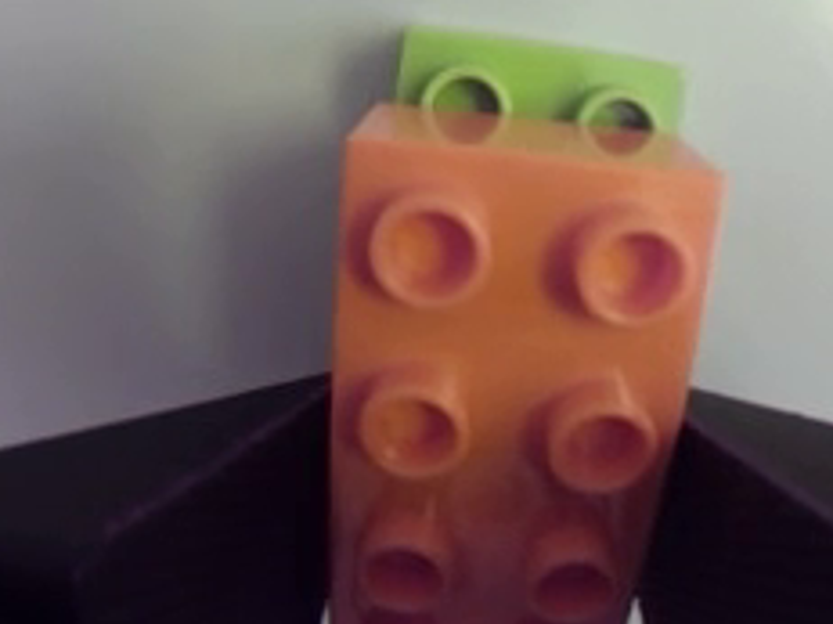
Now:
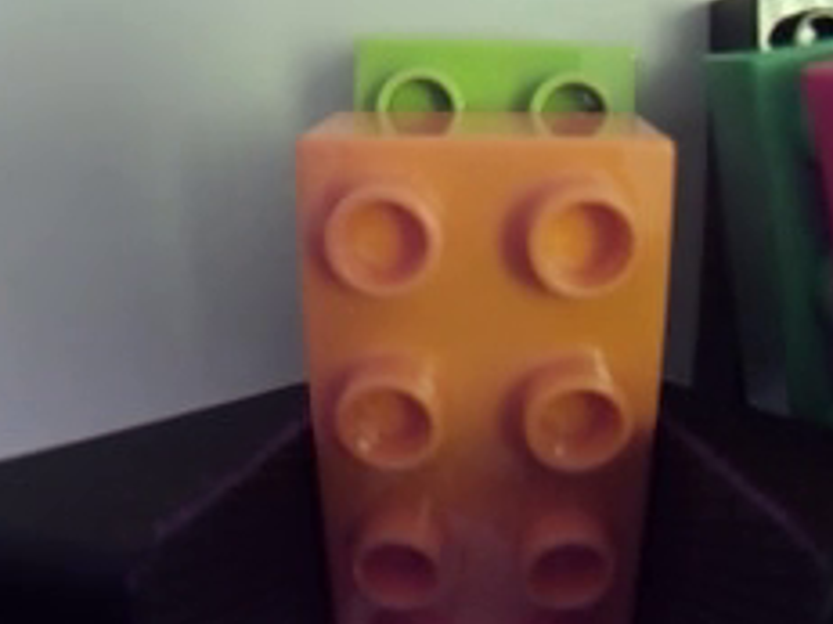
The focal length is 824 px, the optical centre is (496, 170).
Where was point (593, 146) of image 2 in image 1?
moved
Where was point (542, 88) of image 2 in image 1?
moved
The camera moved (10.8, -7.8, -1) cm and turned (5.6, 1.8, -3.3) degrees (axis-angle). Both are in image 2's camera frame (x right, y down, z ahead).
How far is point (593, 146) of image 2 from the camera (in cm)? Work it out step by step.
Match in image 1: it moved, so can't triangulate
Estimated depth ≈ 7.3 cm
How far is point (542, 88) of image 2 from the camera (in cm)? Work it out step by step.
Match in image 1: it moved, so can't triangulate
Estimated depth ≈ 9.0 cm
